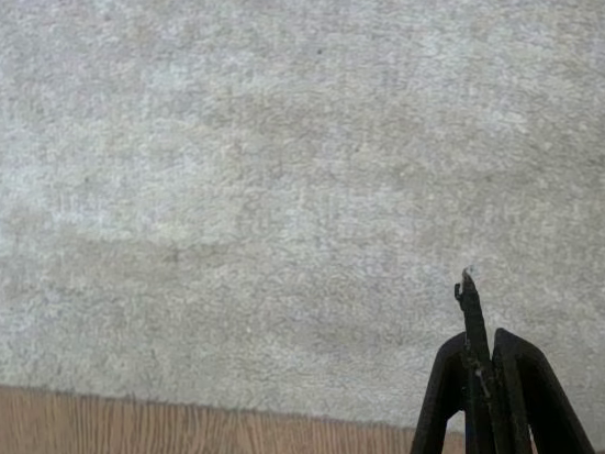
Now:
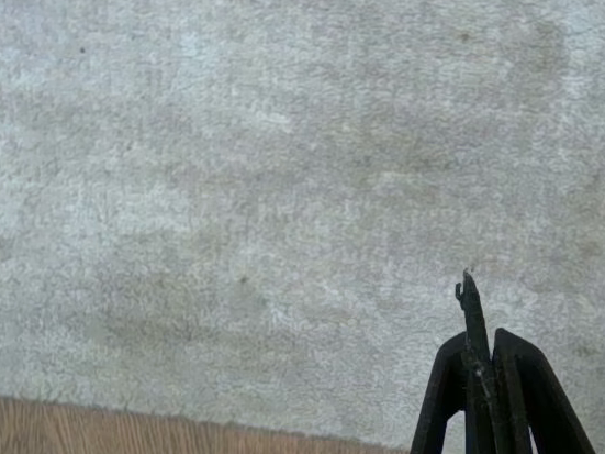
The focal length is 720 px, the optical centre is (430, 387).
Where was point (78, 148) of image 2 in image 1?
[304, 152]
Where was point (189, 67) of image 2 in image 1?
[428, 67]
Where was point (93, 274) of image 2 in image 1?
[307, 279]
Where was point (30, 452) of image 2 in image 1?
out of view
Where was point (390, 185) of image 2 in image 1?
out of view
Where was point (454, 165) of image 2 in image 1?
out of view
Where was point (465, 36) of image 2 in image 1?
out of view
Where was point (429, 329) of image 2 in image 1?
out of view
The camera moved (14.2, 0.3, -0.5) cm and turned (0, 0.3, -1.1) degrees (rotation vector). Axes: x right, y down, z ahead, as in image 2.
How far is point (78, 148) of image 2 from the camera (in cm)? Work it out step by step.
Match in image 1: (304, 152)
Lens distortion: small
Without the rotation = (304, 152) rotated by (0, -0.3, 1.1) degrees = (305, 149)
Disparity in x = 305 - 78 = 227 px
Pixels from centre = 305 - 430 = -125 px
Depth = (focal length * move right - pixels from centre * move ahead) / disparity = (720 * 14.2 - (-125) * (-0.5)) / 227 = (10224 - 62.5) / 227 = 10161.5 / 227 = 44.8 cm
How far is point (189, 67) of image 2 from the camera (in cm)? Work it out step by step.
Match in image 1: (428, 67)
Lens distortion: small
Without the rotation = (428, 67) rotated by (0, -0.3, 1.1) degrees = (430, 67)
Disparity in x = 430 - 189 = 241 px
Pixels from centre = 430 - 430 = 0 px
Depth = (focal length * move right - pixels from centre * move ahead) / disparity = (720 * 14.2 - 0 * (-0.5)) / 241 = (10224 - 0) / 241 = 10224 / 241 = 42.4 cm
